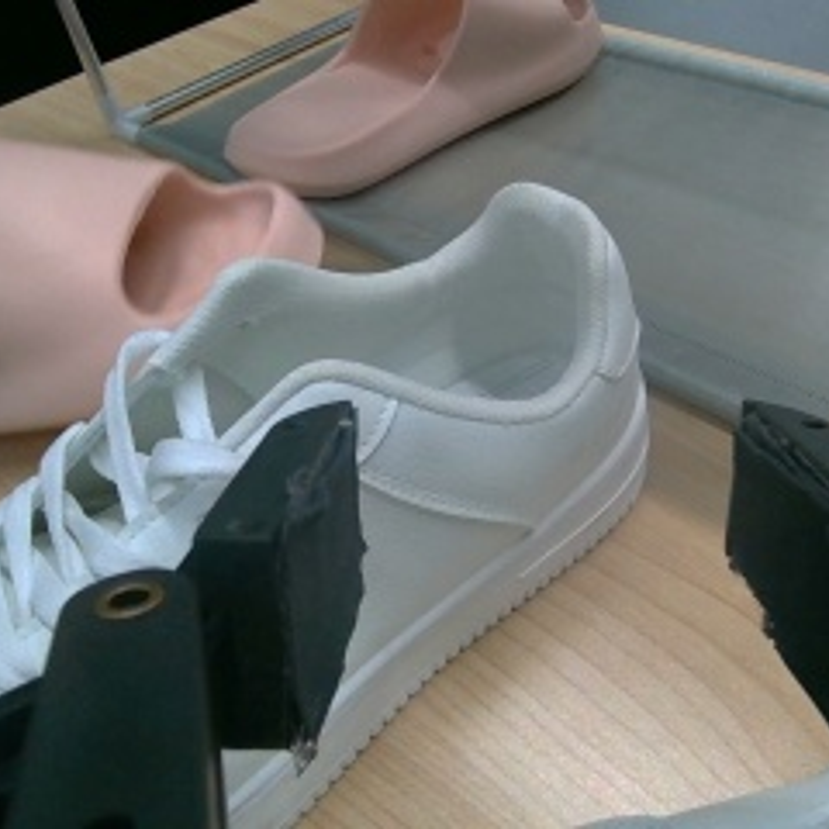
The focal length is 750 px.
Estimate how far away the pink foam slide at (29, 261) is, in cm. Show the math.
Actual span ≈ 10.1 cm
Edge pixels: (19, 143), (45, 425)
Apparent span = √((45 - 19)² + (425 - 143)²) = 283 px
Depth = focal length · actual span / apparent span = 750 · 10.1 / 283 = 26.8 cm
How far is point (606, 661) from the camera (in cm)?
22.1
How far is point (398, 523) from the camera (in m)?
0.174
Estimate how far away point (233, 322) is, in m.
0.189
